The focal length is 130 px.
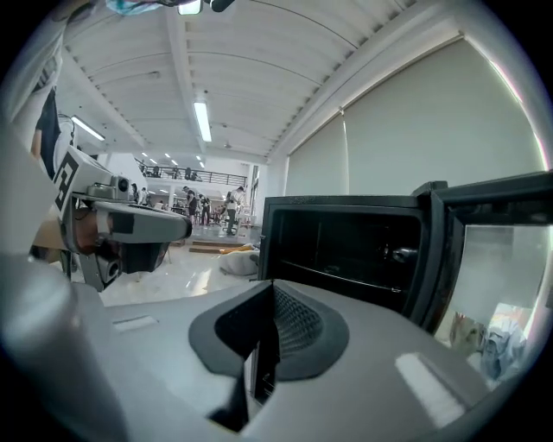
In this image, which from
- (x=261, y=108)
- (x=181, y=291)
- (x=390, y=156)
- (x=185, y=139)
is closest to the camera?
(x=390, y=156)

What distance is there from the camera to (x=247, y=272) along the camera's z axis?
6.124 ft

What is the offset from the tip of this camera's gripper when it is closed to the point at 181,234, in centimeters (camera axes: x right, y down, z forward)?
(-8.3, -3.7, 0.4)

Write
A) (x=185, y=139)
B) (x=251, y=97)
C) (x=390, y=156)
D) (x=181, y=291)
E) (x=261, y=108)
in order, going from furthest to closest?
(x=185, y=139), (x=261, y=108), (x=251, y=97), (x=181, y=291), (x=390, y=156)

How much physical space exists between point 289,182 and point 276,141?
1.236 metres

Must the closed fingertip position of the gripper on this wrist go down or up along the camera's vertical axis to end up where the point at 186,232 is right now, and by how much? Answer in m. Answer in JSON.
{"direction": "up", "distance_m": 0.039}

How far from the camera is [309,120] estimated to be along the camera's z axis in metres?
1.971

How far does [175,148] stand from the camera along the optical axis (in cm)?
304.8

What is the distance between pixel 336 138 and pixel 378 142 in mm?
732

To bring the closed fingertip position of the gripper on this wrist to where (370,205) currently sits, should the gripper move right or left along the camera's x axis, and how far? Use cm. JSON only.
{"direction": "right", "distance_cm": 19.7}

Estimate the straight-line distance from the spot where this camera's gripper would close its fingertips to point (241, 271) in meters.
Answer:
2.009

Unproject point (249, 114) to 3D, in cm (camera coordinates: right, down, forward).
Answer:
(-51.2, -205.8, 217.2)

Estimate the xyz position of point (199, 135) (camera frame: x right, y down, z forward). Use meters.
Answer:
(-1.842, -1.995, 2.609)

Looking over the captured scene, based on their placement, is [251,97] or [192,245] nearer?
[251,97]

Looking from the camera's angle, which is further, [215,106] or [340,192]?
[215,106]

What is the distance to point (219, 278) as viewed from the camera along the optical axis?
1925 mm

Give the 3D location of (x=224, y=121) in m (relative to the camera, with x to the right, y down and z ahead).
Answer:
(-1.099, -2.094, 2.346)

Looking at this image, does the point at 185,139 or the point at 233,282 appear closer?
the point at 233,282

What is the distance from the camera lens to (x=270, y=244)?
0.371 meters

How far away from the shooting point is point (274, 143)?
3.251m

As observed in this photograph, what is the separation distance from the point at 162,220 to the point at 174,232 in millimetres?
17

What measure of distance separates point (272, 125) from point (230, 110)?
0.945 metres

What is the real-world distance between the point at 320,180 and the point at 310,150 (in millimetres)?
747

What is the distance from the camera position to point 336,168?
1633mm

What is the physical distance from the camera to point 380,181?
1037mm

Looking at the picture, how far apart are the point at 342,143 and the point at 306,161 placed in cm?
90.1

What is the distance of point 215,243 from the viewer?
3427 millimetres
